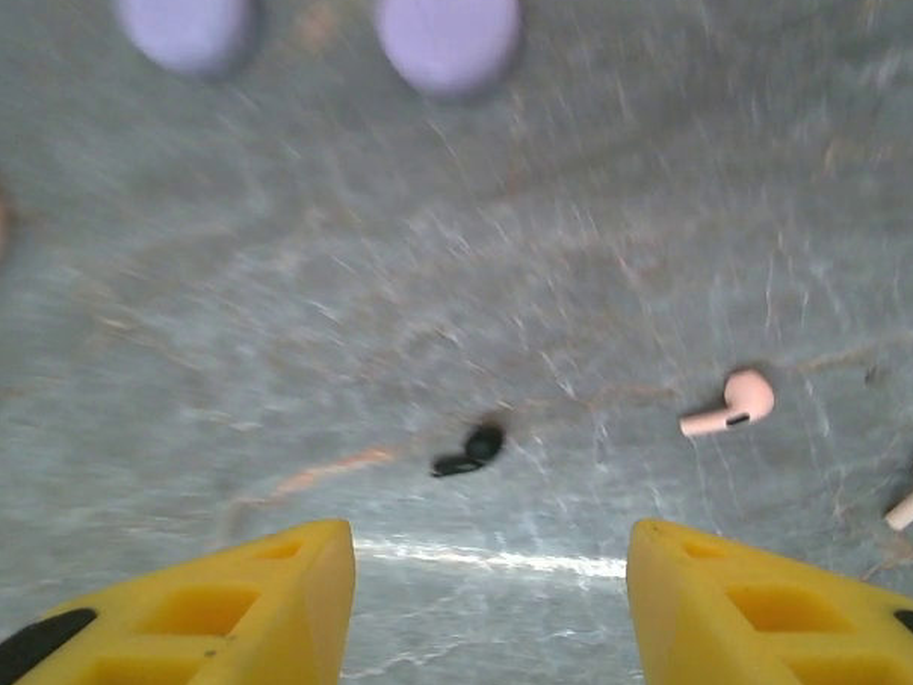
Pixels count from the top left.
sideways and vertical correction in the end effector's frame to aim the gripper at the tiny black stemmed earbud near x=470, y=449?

left: 0.7cm, then down: 6.8cm

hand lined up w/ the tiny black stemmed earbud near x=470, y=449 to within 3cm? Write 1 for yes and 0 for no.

0

